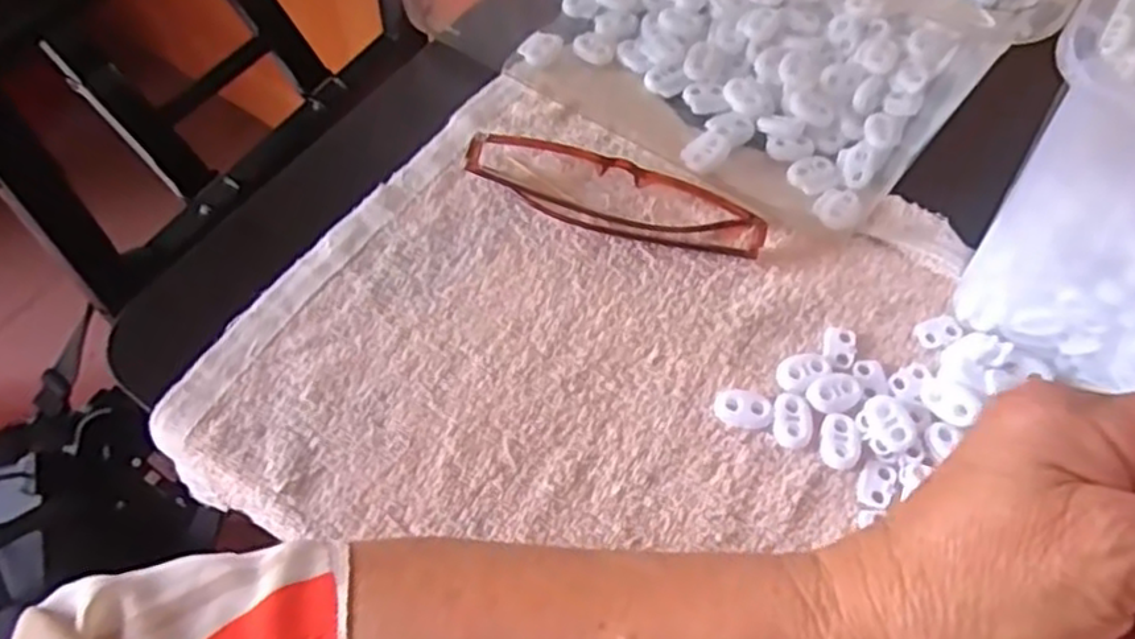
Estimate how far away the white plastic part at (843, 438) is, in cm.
32.3
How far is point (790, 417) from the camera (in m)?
0.33
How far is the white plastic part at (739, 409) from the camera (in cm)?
33.1
